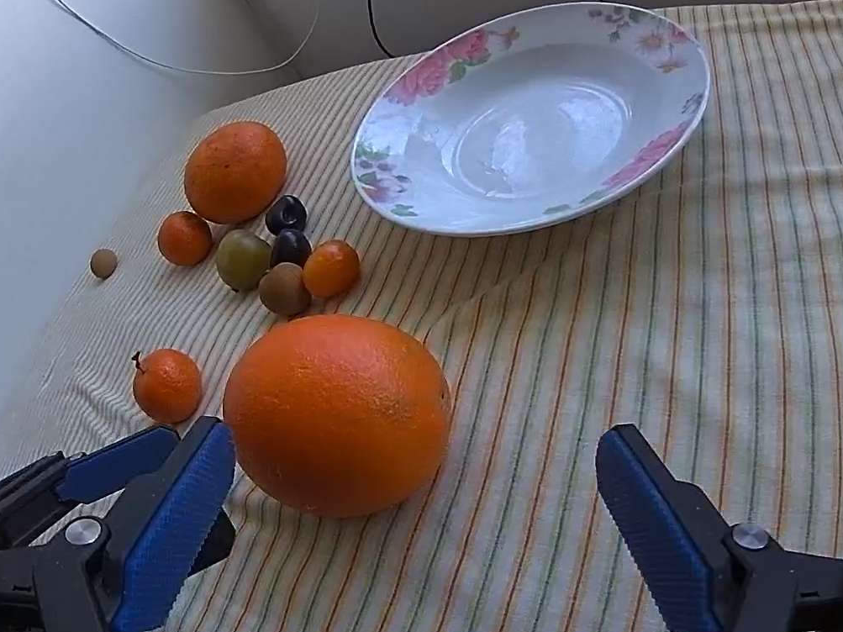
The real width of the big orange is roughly 0.067 meters.
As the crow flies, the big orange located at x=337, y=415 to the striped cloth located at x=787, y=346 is 0.137 meters.
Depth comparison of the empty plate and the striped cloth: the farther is the empty plate.
